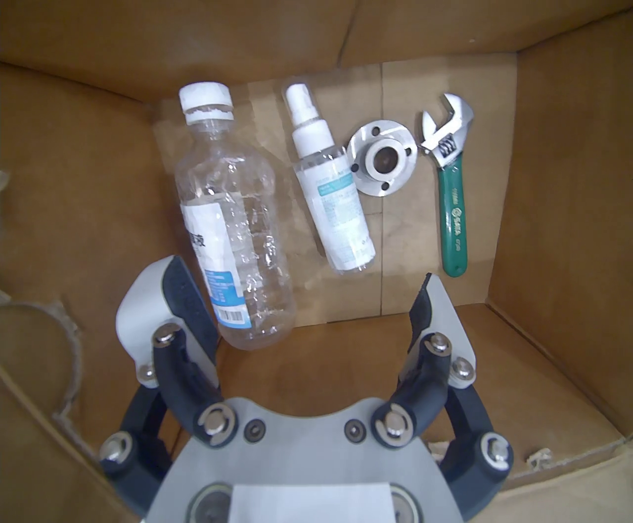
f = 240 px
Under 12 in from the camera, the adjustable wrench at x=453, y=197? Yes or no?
Yes
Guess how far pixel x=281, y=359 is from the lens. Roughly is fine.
Approximately 23 cm
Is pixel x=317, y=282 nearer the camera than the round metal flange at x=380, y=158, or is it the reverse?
The round metal flange at x=380, y=158
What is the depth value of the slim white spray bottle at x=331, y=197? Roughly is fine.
Approximately 17 cm
